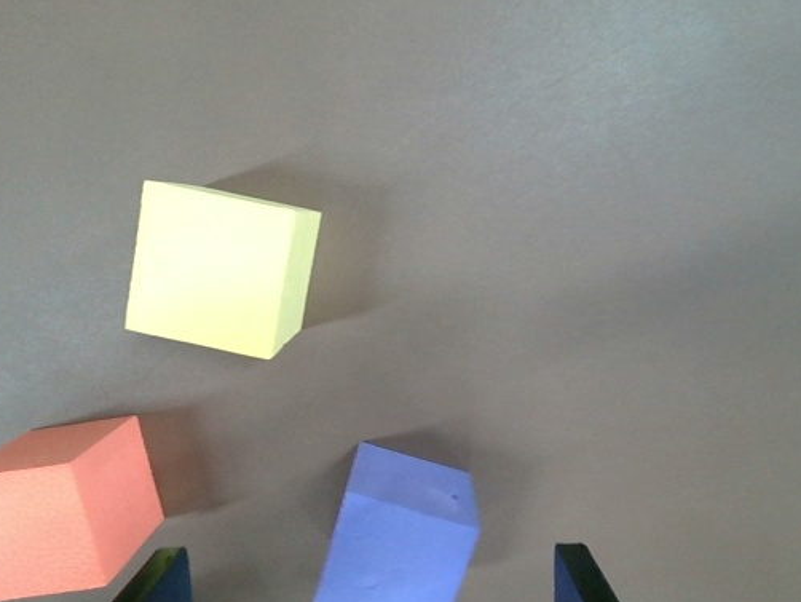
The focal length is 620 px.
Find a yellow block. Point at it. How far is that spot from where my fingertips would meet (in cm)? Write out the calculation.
Where the fingertips would meet: at (373, 556), depth ≈ 16.4 cm
Yellow block: at (224, 257), depth ≈ 24.1 cm
Ahead = object depth − fingertip depth = 24.1 − 16.4 = 7.7 cm
Right of the fingertips ≈ -6.3 cm
Down from the fingertips ≈ -8.9 cm
Total distance = √(ahead² + right² + down²) = √(7.7² + (-6.3)² + (-8.9)²) = 13.3 cm
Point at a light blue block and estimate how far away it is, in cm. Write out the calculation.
Location: (407, 527)
Opposite edges: (335, 525), (468, 564)
Apparent size = √((468 − 335)² + (564 − 525)²) = 139 px
True size ≈ 6.0 cm
Distance from the camera = focal length × true size ÷ apparent size = 620 × 6.0 ÷ 139 = 26.8 cm
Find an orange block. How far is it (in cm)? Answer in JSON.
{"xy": [56, 508], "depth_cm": 26.4}
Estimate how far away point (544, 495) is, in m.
0.32
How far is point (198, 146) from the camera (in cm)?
29.4
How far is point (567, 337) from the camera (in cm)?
30.7
